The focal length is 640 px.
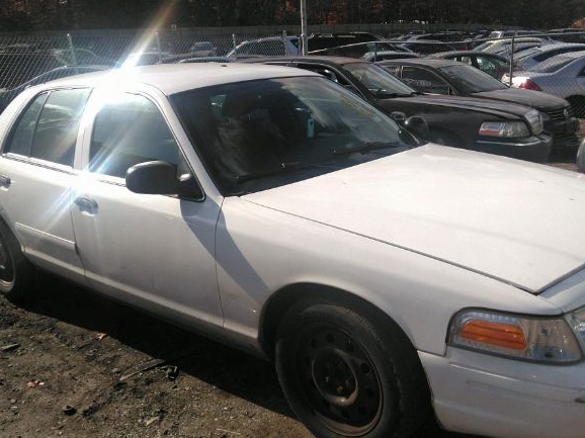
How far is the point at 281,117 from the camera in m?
3.62

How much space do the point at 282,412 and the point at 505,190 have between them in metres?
1.55

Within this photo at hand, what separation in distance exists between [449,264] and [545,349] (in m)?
0.44

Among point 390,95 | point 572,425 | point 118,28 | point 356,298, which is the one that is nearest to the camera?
point 572,425

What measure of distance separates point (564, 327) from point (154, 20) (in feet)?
151

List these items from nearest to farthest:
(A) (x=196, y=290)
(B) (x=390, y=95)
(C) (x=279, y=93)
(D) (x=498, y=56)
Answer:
1. (A) (x=196, y=290)
2. (C) (x=279, y=93)
3. (B) (x=390, y=95)
4. (D) (x=498, y=56)

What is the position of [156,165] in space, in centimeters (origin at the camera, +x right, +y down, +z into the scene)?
(-64, -25, 303)

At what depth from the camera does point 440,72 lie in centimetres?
917

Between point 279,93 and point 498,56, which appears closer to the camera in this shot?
point 279,93

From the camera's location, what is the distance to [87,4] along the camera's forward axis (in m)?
43.3

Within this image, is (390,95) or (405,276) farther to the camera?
(390,95)

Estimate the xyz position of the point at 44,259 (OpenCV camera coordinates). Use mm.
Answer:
(-1628, 268, 4227)

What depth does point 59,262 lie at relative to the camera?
4.07 metres

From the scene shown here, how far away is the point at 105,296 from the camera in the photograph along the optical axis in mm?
3939

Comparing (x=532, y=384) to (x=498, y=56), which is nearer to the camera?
(x=532, y=384)

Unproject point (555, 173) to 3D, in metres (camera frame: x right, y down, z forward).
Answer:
(1.41, -0.24, 3.42)

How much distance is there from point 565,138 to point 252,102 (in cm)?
650

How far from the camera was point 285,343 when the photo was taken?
283 centimetres

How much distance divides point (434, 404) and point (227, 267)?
3.70 ft

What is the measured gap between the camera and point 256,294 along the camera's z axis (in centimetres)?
287

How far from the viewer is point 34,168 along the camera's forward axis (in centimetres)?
415

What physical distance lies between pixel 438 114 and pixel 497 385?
5674 millimetres

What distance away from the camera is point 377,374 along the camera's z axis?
8.29 feet
